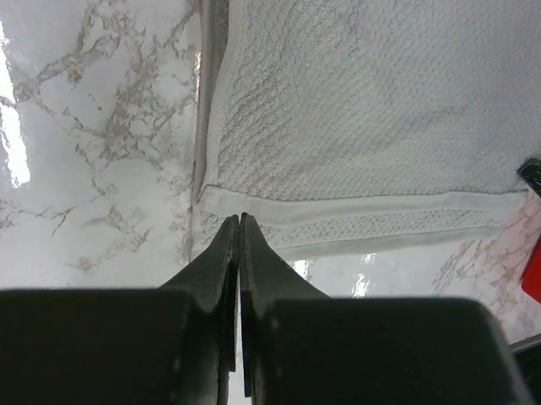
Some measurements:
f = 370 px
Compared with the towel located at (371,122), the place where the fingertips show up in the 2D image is lower.
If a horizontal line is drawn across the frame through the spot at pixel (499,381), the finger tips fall above it.
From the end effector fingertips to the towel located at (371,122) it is 10.3 cm.
